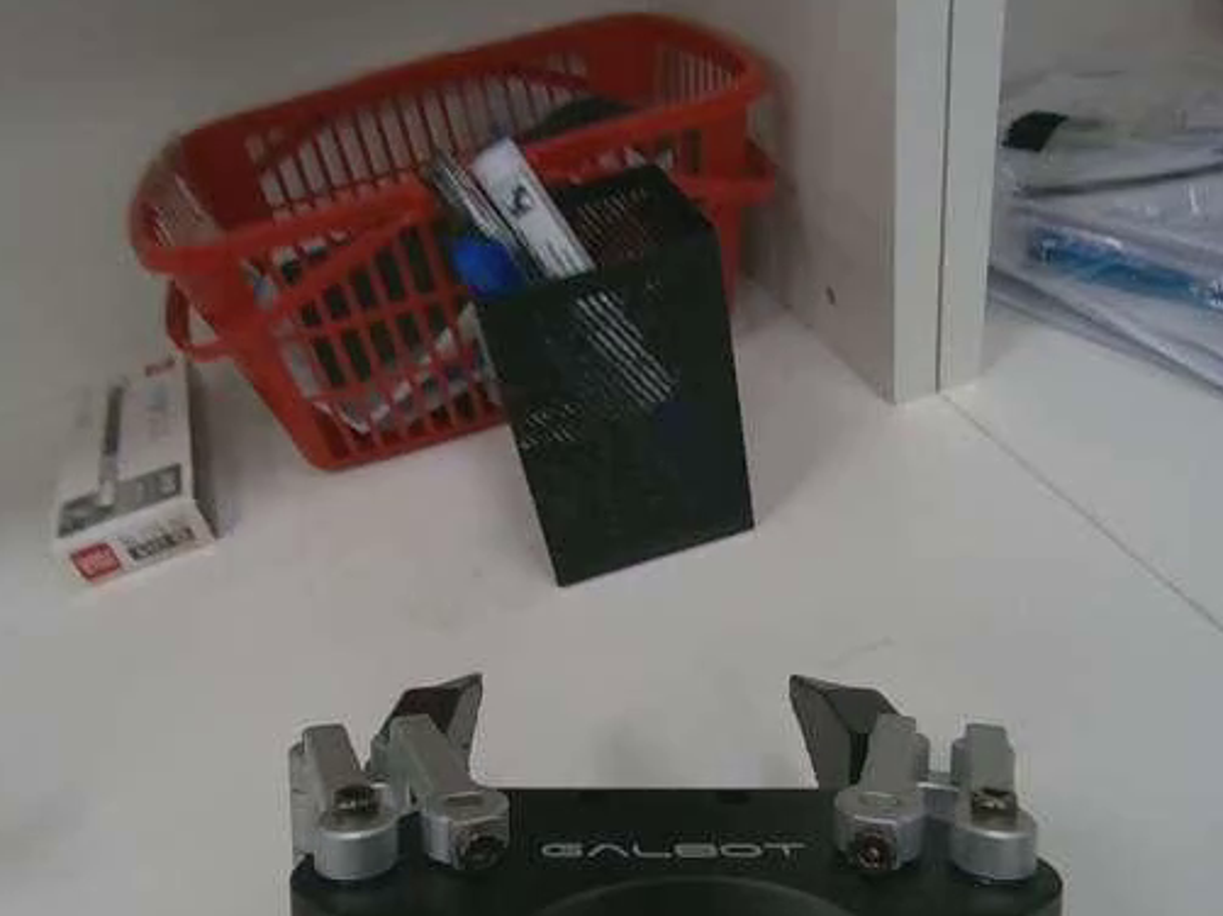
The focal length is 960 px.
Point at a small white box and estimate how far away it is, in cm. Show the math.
Pixel: (130, 468)
Opposite edges: (61, 480), (194, 460)
Size in pixels = sqrt((194 - 61)^2 + (480 - 460)^2) = 134 px
True size: about 5.9 cm
Distance from the camera = focal length * true size / size in pixels = 960 * 5.9 / 134 = 42.3 cm
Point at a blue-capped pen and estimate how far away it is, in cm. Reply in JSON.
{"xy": [478, 266], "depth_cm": 25.4}
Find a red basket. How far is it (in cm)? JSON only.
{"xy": [361, 247], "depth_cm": 33.0}
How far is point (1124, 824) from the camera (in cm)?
22.6
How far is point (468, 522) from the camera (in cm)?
36.5
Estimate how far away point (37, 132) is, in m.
0.451
